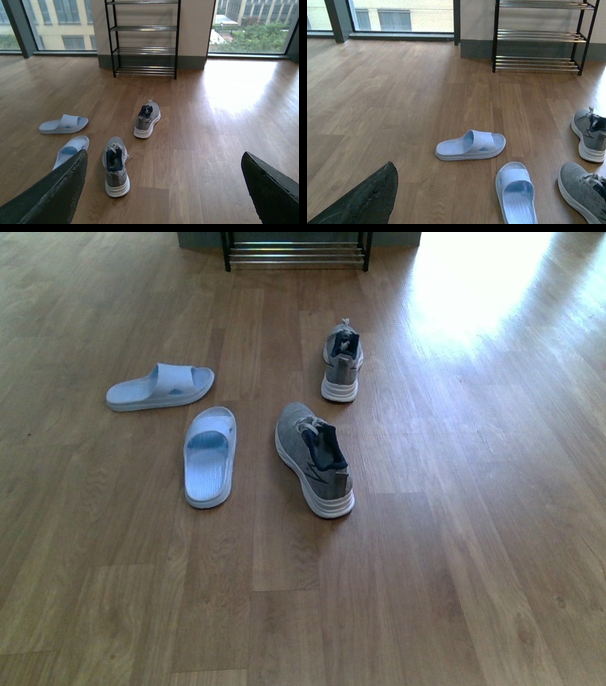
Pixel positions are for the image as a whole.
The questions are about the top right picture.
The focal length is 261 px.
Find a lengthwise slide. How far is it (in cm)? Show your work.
Location: (516, 200)
Edge pixels: (500, 205), (534, 197)
Apparent size = √((534 - 500)² + (205 - 197)²) = 35 px
Physical size ≈ 9.1 cm
Depth = focal length × physical size / apparent size = 261 × 9.1 / 35 = 67.9 cm
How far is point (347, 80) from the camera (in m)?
1.32
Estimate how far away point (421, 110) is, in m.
1.08
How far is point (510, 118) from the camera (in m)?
1.04
